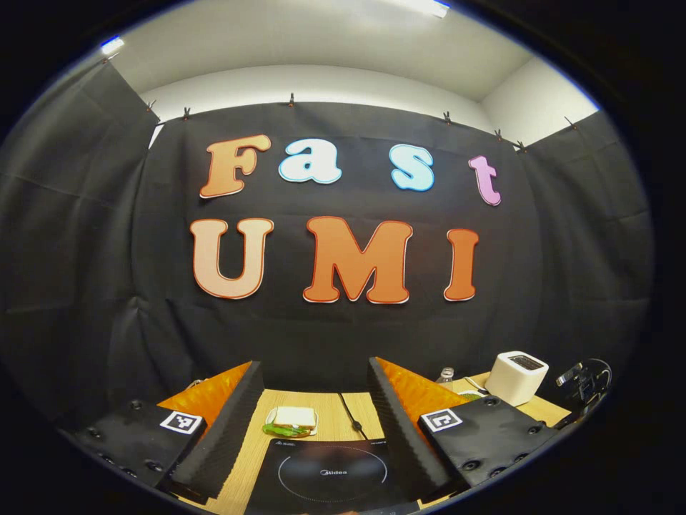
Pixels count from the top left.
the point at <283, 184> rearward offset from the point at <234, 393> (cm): 58.5
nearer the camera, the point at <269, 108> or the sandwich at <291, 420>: sandwich at <291, 420>
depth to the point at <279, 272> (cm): 64.3
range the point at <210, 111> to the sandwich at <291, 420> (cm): 136.6
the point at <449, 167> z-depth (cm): 72.9
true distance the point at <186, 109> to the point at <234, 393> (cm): 140.0
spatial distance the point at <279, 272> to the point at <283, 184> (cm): 31.5
